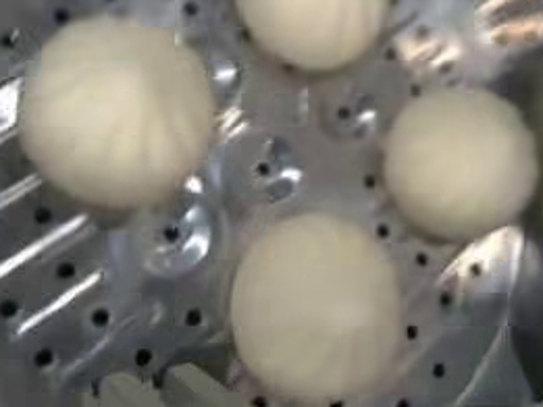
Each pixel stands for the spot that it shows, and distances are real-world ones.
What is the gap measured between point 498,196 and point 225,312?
0.13 meters

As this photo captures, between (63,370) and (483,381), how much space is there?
0.19m

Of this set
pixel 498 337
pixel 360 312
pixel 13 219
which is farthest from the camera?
pixel 498 337

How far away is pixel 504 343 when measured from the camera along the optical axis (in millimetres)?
321

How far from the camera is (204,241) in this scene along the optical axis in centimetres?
29.9

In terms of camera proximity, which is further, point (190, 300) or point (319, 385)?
point (190, 300)

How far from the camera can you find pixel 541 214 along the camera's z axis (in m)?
0.32

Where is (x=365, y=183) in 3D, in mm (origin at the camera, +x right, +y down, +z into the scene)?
(46, -9, 327)

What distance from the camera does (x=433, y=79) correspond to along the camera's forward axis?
34.2 centimetres

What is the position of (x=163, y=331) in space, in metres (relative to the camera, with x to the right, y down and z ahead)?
(-0.043, 0.052, 0.285)

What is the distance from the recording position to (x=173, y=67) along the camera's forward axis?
264 millimetres

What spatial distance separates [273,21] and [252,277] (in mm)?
113

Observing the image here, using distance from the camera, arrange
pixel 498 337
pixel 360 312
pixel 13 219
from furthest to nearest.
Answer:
pixel 498 337
pixel 13 219
pixel 360 312

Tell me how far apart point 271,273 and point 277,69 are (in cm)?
11.3

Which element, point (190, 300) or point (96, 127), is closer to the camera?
point (96, 127)

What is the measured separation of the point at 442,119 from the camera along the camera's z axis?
309 mm

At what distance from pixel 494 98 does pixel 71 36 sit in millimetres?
190

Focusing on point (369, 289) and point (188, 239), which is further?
point (188, 239)

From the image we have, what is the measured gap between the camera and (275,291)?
25.3 centimetres

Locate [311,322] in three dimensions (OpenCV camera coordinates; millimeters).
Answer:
(15, 43, 247)

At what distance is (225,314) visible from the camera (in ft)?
0.96

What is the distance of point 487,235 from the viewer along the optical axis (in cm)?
33.3

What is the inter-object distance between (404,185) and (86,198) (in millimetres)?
138
